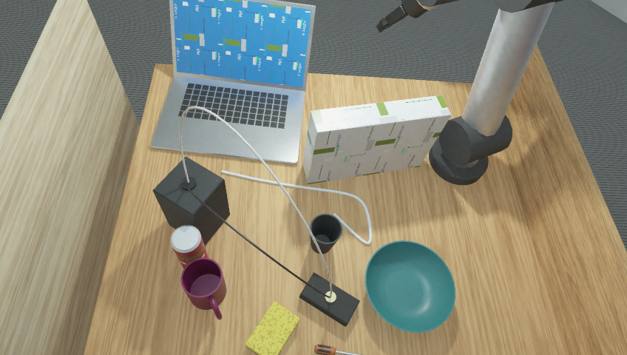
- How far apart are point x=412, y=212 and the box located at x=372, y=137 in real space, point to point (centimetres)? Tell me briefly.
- Straight line: 22.2 centimetres.
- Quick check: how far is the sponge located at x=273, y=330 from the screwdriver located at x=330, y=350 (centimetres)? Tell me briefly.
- ~11.3 centimetres
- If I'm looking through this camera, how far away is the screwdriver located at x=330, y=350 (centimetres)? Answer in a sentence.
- The depth is 76.2 centimetres.
